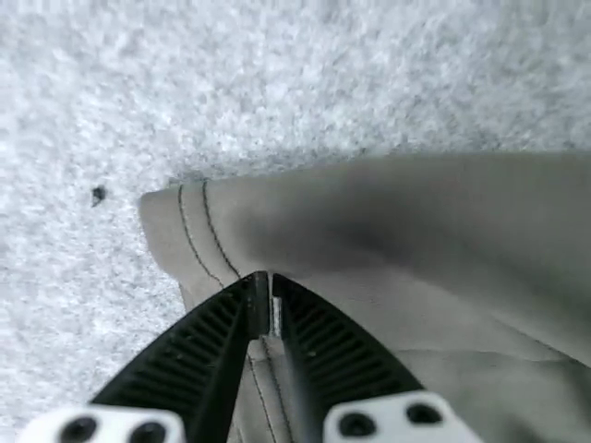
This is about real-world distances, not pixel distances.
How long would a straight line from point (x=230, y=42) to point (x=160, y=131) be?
3.1 cm
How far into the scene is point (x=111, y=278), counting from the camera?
14.0 cm
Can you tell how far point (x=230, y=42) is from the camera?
10.9 cm
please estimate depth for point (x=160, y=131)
11.9 cm
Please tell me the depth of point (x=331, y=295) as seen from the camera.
12.8 cm
